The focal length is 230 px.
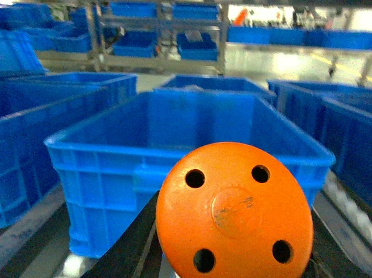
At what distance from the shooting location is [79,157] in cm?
25.1

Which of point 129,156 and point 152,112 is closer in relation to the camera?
point 129,156

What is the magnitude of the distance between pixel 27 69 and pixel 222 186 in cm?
120.1

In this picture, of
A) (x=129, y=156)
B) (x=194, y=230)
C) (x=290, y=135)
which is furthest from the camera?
(x=290, y=135)

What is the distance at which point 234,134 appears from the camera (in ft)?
2.153

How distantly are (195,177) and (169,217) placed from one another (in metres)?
0.014

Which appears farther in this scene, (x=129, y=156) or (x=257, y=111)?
(x=257, y=111)

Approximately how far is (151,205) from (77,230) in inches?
10.76

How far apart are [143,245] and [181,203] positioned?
16mm

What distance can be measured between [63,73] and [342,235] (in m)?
1.099

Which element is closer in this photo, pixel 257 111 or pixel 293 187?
pixel 293 187

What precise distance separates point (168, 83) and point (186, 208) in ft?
2.765

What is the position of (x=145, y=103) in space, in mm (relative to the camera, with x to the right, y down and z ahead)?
(-119, -111, 622)

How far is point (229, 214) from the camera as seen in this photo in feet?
0.204

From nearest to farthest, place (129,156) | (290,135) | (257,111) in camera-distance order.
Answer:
(129,156), (290,135), (257,111)

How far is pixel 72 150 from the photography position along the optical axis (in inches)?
9.70

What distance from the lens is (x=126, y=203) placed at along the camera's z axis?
27.3 centimetres

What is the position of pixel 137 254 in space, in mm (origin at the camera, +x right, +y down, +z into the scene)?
(-14, 29, 62)

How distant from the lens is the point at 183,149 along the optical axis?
67.1 cm

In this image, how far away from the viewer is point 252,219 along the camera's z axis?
2.43 inches

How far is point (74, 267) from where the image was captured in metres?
0.297

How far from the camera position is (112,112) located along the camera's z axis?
1.373 ft

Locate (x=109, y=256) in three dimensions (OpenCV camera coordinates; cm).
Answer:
(-2.2, 3.1, 6.5)
